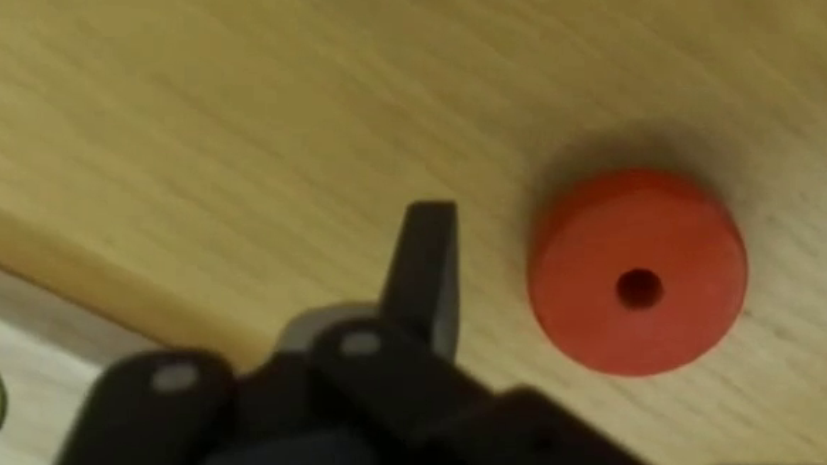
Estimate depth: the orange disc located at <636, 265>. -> 17 cm
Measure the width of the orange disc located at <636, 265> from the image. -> 4 cm
